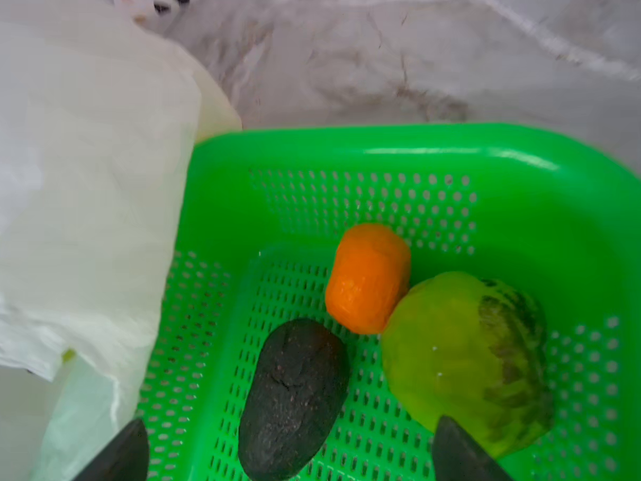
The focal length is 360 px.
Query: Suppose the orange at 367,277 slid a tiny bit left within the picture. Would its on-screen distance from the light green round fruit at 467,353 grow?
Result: Yes.
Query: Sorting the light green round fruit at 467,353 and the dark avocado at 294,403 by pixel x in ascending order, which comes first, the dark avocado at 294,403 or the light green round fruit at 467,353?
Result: The dark avocado.
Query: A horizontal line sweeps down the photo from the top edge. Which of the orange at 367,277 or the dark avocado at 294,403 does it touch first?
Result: The orange.
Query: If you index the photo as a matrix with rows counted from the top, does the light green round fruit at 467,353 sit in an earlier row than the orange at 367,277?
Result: No.
